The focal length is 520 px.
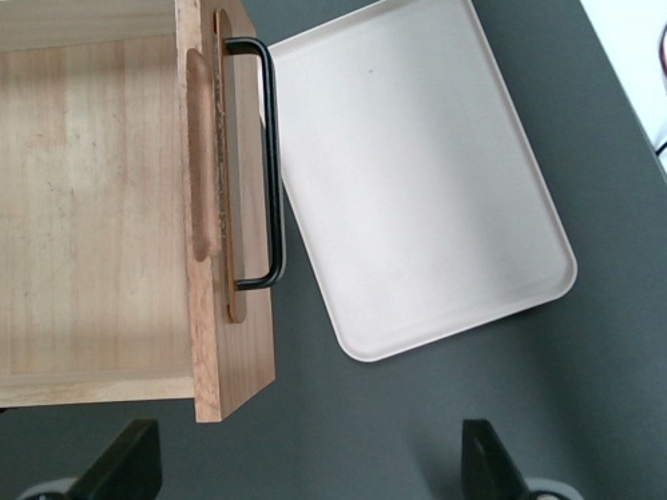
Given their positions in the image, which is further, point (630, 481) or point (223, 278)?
point (630, 481)

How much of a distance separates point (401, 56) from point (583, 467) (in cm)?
49.0

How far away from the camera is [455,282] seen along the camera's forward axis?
0.565 m

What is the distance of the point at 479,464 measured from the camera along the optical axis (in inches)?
4.68

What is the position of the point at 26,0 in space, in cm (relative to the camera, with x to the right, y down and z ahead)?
(-21.3, -17.3, 35.6)

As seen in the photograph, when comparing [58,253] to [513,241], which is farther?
[513,241]

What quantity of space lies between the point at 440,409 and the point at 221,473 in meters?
0.258

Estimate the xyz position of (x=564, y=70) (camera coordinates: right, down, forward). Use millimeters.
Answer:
(257, -200, 568)

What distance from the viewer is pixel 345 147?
593mm

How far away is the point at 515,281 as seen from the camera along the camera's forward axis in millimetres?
556

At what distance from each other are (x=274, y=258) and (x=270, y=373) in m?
0.150

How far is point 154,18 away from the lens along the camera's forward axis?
1.258 feet

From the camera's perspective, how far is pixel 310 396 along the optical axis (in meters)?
0.577

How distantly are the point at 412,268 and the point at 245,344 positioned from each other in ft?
0.883

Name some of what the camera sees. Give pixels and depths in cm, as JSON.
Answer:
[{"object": "drawer", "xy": [51, 198], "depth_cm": 41.1}]

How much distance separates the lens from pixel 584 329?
1.783 feet

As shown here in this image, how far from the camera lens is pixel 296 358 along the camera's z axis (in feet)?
1.910

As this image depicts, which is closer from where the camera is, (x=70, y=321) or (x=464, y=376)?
(x=70, y=321)
